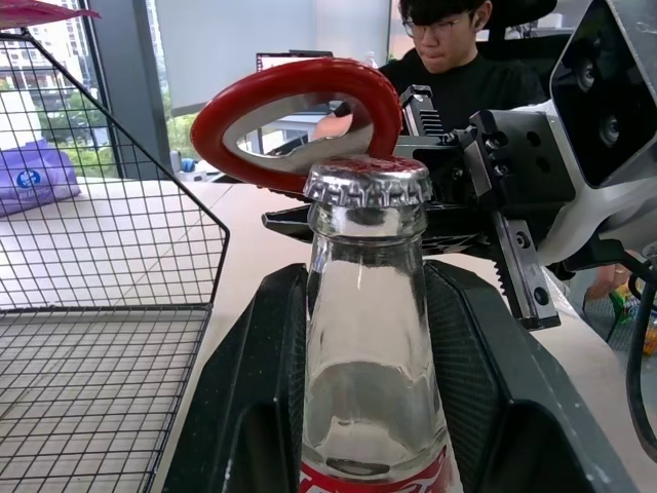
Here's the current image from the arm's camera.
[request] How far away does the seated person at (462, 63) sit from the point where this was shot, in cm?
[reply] 91.9cm
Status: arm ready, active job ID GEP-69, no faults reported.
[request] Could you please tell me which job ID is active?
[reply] GEP-69
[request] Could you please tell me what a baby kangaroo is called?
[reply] A joey
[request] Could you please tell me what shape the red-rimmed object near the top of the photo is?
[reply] An oval ring
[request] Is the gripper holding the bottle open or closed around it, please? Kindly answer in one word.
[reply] Closed
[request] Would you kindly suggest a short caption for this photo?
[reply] Robot opening a glass bottle
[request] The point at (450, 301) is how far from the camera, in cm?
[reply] 7.8cm
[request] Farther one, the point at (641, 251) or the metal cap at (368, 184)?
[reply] the point at (641, 251)
